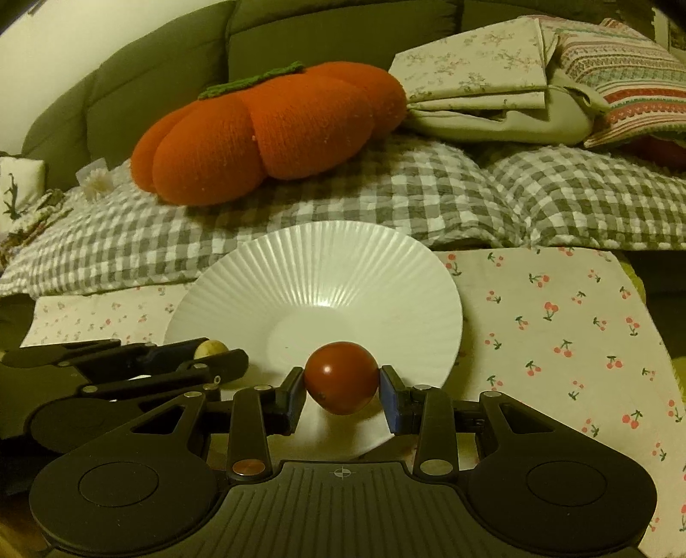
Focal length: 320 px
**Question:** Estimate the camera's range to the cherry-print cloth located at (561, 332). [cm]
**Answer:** Roughly 20.3 cm.

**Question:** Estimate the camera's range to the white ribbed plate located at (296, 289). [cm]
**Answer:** Roughly 27.2 cm.

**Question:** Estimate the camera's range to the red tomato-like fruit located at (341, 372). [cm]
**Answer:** Roughly 13.3 cm.

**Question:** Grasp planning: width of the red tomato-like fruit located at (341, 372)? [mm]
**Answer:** I'd estimate 33 mm.

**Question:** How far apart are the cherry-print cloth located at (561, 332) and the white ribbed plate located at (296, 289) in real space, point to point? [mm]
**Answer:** I get 220 mm.

